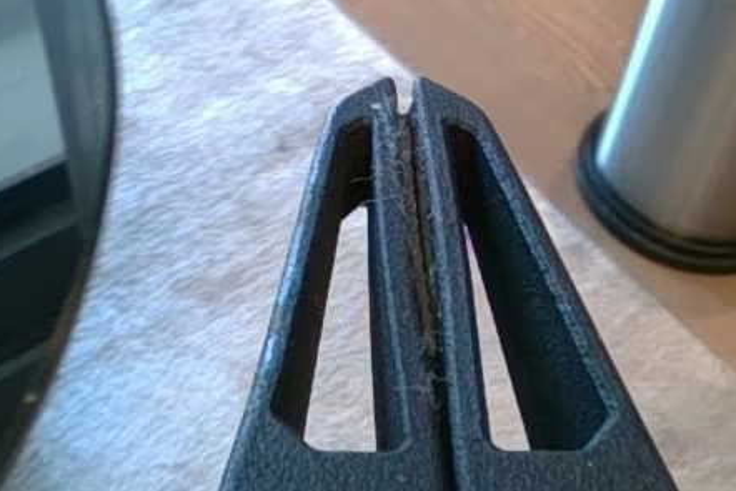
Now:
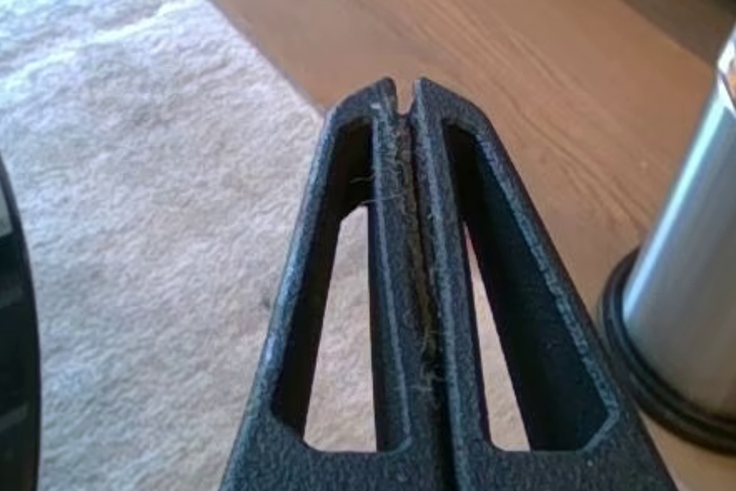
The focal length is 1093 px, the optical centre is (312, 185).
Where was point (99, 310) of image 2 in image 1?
[134, 152]
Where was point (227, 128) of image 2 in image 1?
[246, 9]
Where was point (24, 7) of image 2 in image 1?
out of view
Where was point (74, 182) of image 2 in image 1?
hidden
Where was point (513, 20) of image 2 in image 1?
out of view
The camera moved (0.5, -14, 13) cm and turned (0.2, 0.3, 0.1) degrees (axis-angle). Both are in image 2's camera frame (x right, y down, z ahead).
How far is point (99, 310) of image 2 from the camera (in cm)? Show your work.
Match in image 1: (134, 152)
Lens distortion: small
With the camera's turn undone = (134, 152) rotated by (-0.2, -0.3, -0.1) degrees = (128, 156)
Disparity in y = 156 - 310 = -154 px
Pixels from centre = 156 - 185 = -29 px
Depth = (focal length × move down - pixels from centre × move ahead) / disparity = (1093 × (-14) - (-29) × 13) / (-154) = (-15302 - (-377)) / (-154) = -14925 / (-154) = 96.9 cm
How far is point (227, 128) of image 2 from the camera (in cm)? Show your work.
Match in image 1: (246, 9)
Lens distortion: small
With the camera's turn undone = (246, 9) rotated by (-0.2, -0.3, -0.1) degrees = (240, 13)
Disparity in y = 13 - 128 = -115 px
Pixels from centre = 13 - 185 = -172 px
Depth = (focal length × move down - pixels from centre × move ahead) / disparity = (1093 × (-14) - (-172) × 13) / (-115) = (-15302 - (-2236)) / (-115) = -13066 / (-115) = 113.6 cm
